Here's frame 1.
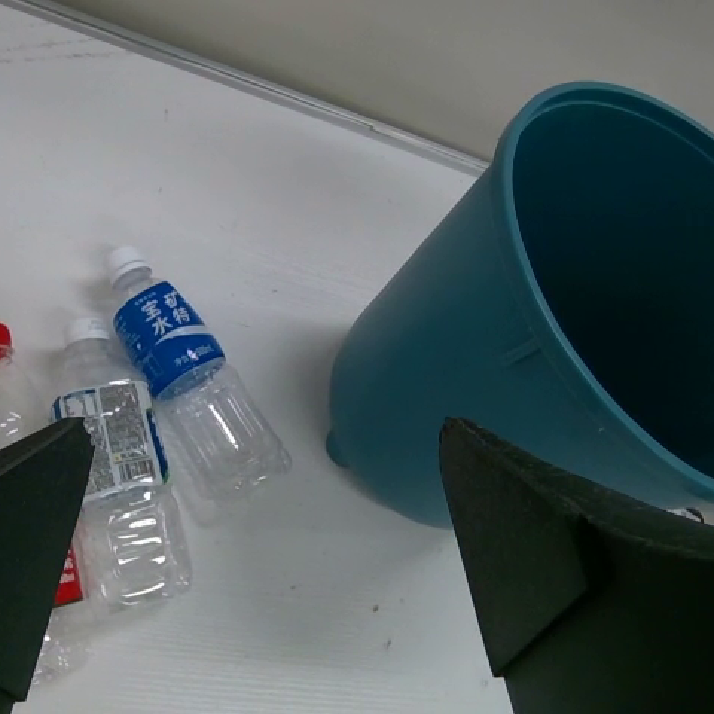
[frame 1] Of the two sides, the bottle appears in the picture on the left.
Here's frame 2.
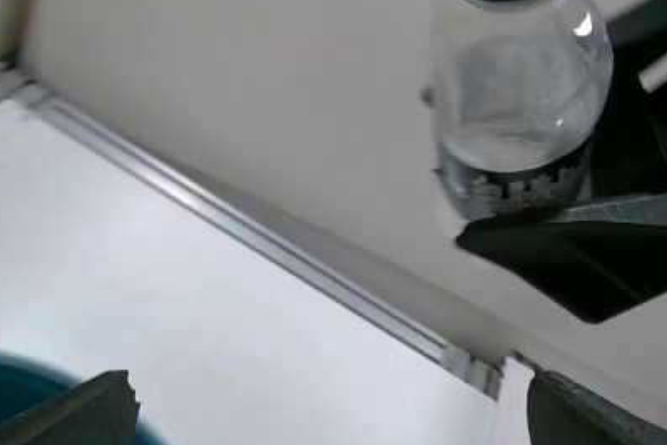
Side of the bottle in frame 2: right.
